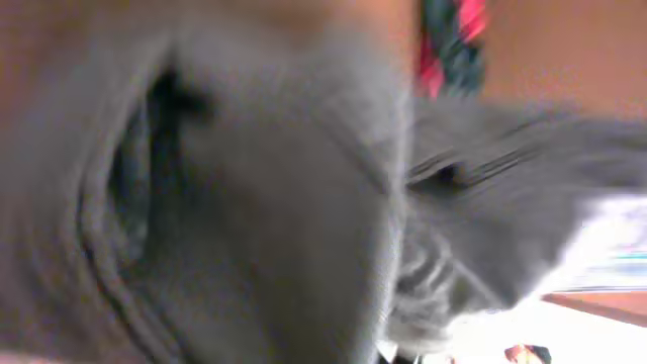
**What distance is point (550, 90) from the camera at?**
Around 0.602m.

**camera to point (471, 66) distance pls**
That's 0.571m.

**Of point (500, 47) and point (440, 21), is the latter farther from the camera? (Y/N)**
N

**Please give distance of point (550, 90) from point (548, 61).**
approx 0.055m

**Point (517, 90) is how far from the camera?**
That's 0.621m.

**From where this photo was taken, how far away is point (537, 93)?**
Looks like 0.609m.

